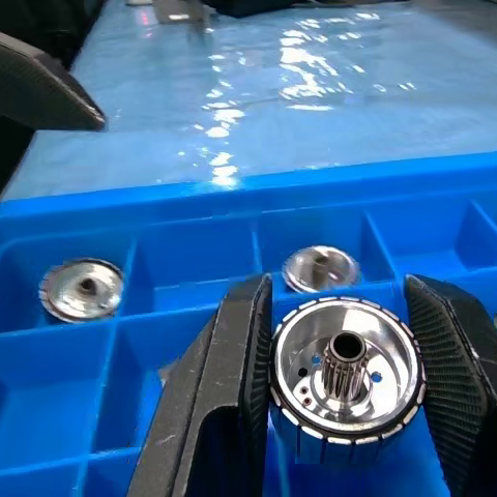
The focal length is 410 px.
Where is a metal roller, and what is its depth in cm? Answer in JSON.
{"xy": [345, 381], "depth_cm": 8.1}
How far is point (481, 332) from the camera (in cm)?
7.2
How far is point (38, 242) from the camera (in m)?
0.17
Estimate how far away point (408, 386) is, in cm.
8.2
